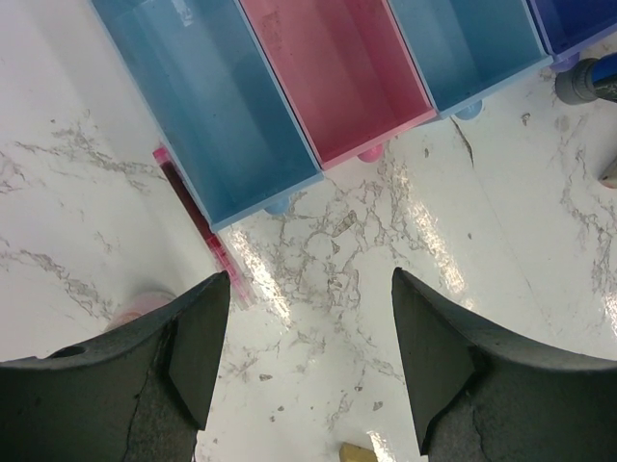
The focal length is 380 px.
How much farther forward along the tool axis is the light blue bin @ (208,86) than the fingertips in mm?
About 179 mm.
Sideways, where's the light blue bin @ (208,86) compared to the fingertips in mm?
76 mm to the left.
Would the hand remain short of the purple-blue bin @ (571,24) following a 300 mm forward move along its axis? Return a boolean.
False
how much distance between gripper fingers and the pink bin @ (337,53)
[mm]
About 200 mm.
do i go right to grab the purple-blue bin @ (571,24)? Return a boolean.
True
